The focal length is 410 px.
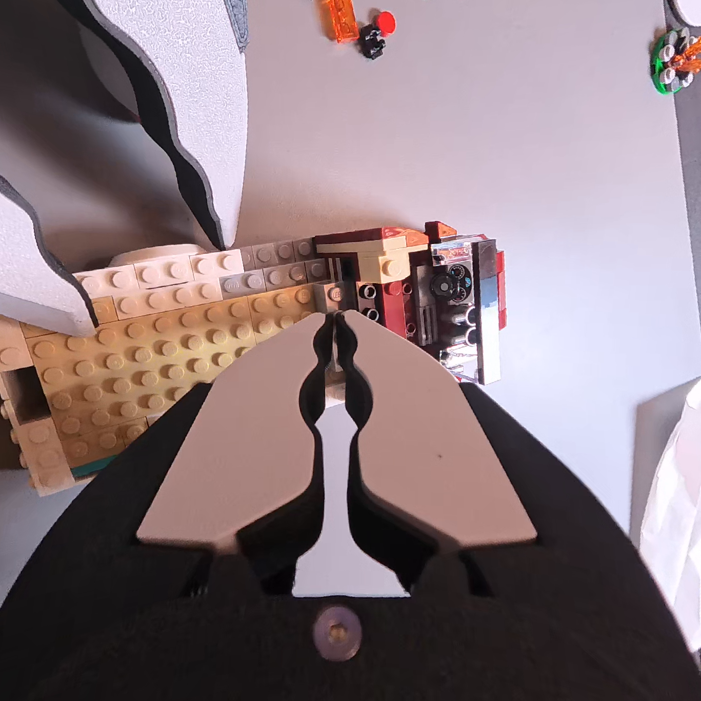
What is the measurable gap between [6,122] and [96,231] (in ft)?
0.119

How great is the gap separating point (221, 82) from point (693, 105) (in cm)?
31.4

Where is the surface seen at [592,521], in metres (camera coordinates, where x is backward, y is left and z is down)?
(-0.068, -0.039, 0.027)

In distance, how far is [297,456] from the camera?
0.077m

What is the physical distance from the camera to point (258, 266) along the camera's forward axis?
148 millimetres

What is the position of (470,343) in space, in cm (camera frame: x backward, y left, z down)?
(-15.5, -4.4, -0.3)

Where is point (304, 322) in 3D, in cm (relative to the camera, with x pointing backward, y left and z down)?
(-11.9, 1.4, -0.8)

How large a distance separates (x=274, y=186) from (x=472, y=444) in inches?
4.83

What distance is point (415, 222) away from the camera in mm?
189

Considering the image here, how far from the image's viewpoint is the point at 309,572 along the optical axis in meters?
0.201

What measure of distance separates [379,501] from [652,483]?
366mm

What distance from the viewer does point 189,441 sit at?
0.080 meters

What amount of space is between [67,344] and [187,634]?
0.325ft

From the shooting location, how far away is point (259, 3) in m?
0.141

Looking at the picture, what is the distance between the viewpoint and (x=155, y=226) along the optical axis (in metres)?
0.141

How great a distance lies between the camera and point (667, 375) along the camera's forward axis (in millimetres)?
317

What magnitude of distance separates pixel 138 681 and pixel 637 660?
5.9cm

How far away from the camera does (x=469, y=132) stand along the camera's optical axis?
193 millimetres
